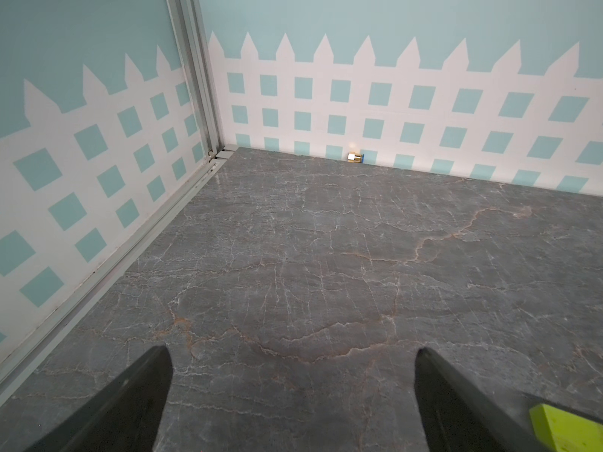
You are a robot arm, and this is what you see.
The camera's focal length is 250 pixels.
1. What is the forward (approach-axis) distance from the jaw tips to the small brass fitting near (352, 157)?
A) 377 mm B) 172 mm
A
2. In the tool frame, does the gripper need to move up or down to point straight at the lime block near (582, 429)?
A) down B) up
A
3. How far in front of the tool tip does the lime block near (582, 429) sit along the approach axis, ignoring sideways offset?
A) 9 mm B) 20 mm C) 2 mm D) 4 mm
B
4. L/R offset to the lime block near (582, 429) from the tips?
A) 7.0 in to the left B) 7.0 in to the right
B
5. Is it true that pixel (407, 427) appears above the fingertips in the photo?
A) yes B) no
B
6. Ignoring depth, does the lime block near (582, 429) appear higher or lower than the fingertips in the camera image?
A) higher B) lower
B
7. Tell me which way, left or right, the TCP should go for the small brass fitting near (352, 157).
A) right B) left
A
